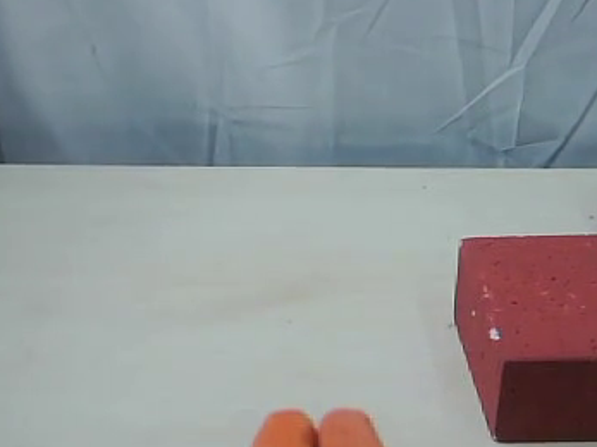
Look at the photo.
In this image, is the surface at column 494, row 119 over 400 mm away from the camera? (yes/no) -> Yes.
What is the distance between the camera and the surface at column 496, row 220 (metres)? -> About 0.609 m.
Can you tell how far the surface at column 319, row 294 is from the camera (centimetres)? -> About 52.3 cm.
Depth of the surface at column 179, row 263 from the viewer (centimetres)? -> About 55.8 cm.
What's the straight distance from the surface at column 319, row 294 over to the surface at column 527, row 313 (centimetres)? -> About 14.9 cm.
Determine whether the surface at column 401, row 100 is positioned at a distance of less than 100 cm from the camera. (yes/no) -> Yes.
